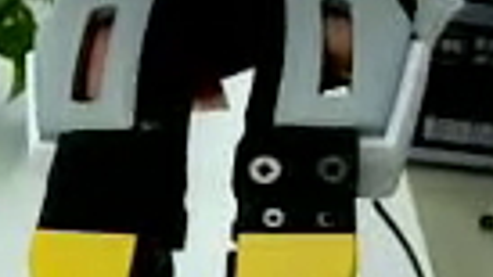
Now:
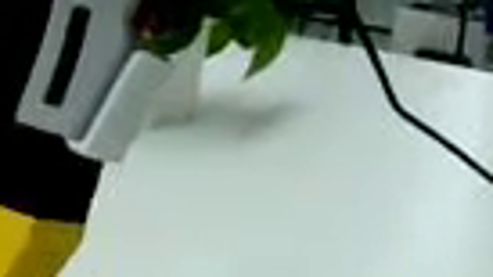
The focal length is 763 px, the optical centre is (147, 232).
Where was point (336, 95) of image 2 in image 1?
hidden
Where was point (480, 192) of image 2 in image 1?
hidden
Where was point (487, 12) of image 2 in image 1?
out of view
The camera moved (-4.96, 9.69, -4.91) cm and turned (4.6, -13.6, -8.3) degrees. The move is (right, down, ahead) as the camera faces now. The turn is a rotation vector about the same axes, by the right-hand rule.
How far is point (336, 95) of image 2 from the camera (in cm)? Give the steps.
Match in image 1: hidden, so can't triangulate
Depth: about 119.4 cm
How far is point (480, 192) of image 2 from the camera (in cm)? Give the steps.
Match in image 1: hidden, so can't triangulate
Depth: about 73.9 cm
